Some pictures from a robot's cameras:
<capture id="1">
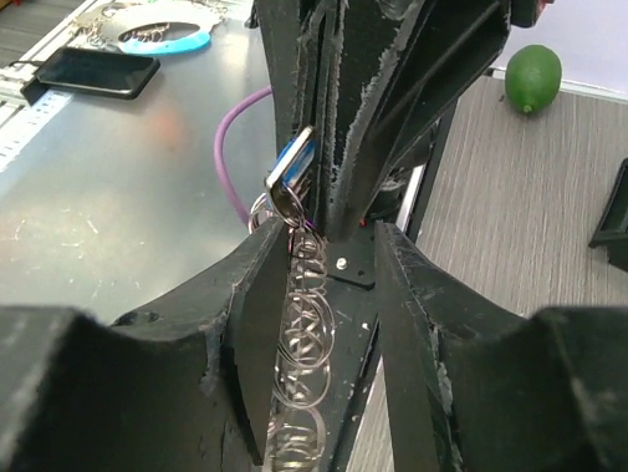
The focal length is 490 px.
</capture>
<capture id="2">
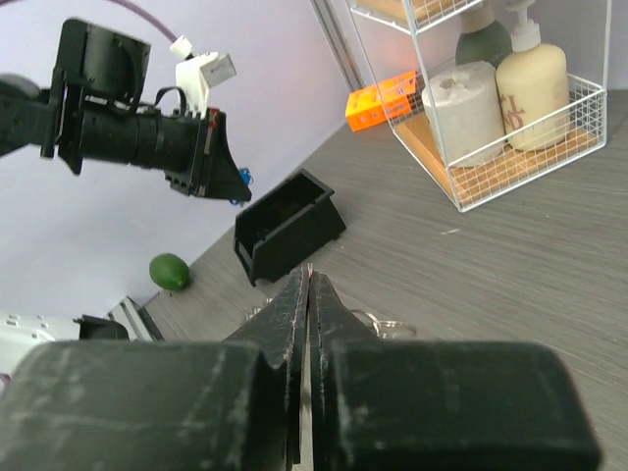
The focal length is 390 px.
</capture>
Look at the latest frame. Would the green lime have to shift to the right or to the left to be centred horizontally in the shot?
right
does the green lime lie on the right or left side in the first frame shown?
right
